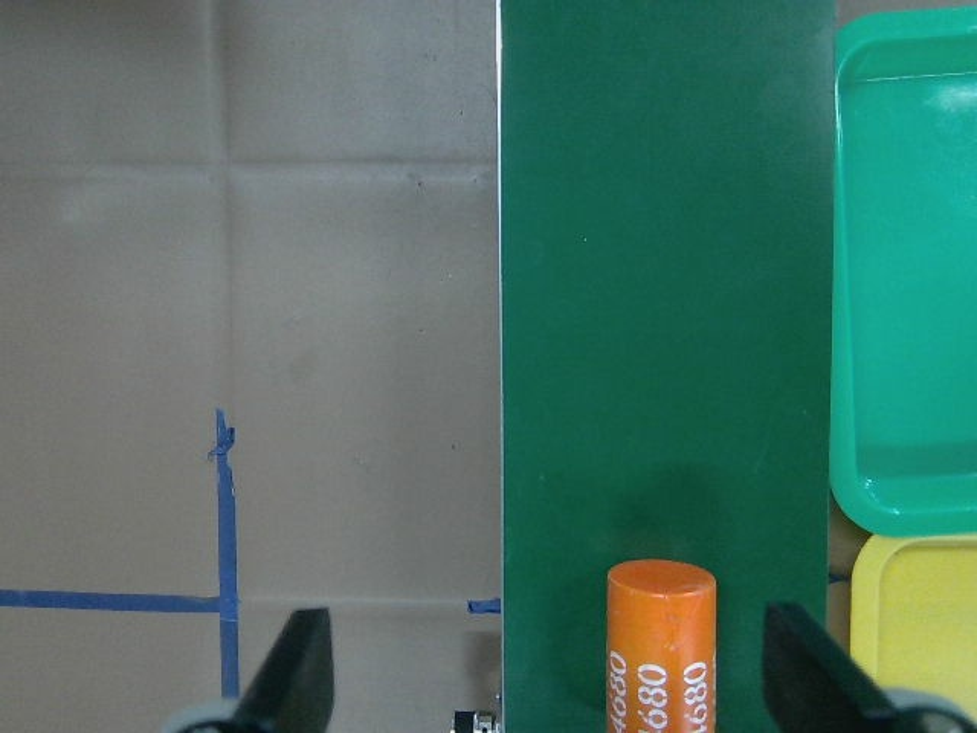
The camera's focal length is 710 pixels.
Input: Should you shift left or right to be lined up with the orange cylinder at (x=660, y=599)? Tell me briefly.
Output: Should be right.
Input: In the approach direction, what's the distance between the fingertips and the orange cylinder at (x=660, y=599), in centimeters? Tell me briefly.
Output: The orange cylinder at (x=660, y=599): 11.8 centimeters.
